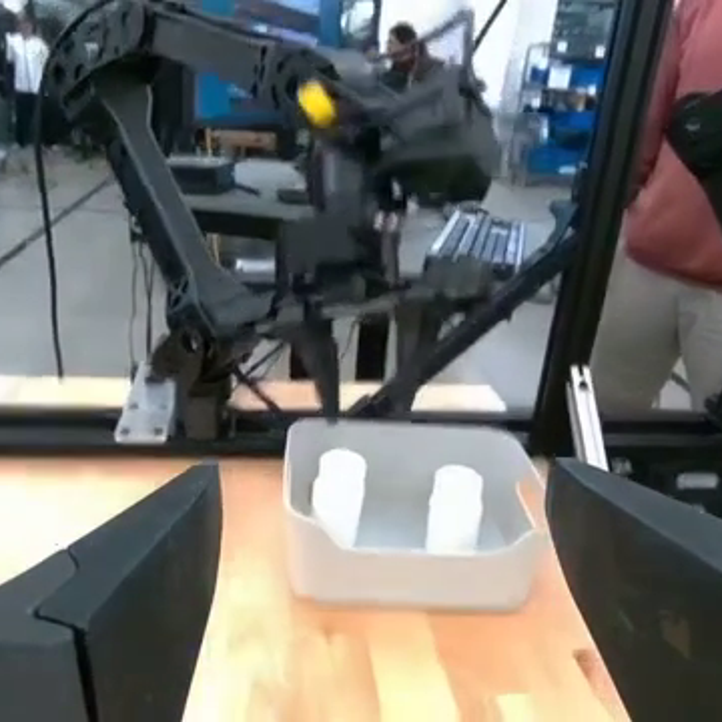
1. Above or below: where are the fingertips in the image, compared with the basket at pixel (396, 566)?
In the image, the fingertips are above the basket at pixel (396, 566).
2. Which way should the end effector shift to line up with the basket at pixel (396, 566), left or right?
Right, I think.
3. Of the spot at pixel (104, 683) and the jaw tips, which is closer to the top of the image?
The jaw tips are closer to the top edge than the spot at pixel (104, 683).
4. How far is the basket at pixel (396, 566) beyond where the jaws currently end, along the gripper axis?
274 mm.
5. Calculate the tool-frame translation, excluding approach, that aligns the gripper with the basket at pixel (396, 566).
The gripper should go 40 mm to the right and 222 mm down.
